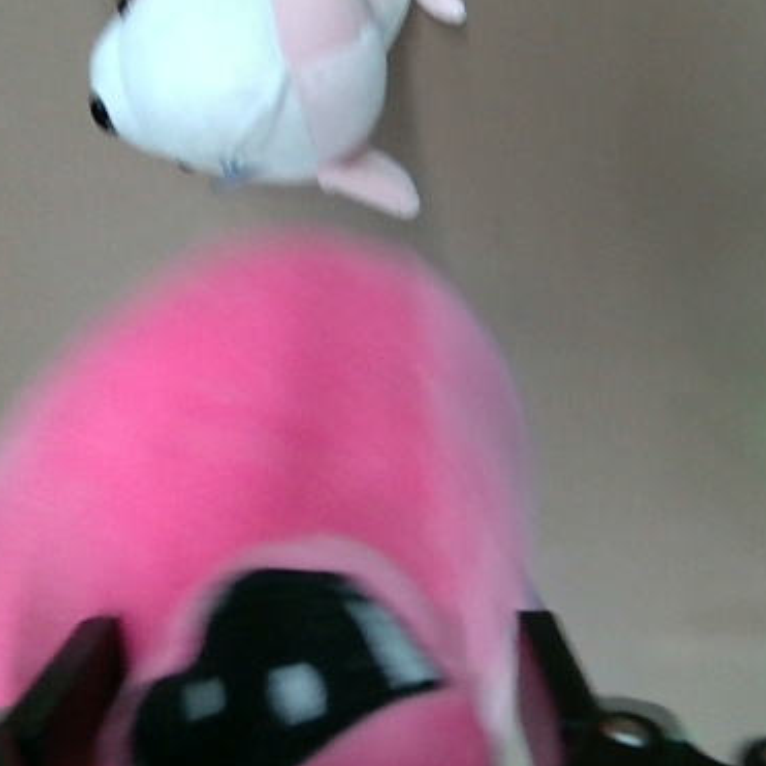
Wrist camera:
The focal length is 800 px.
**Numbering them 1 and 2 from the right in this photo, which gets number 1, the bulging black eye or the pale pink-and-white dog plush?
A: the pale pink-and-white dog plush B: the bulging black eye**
A

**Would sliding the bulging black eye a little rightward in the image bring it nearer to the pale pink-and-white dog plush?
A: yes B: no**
A

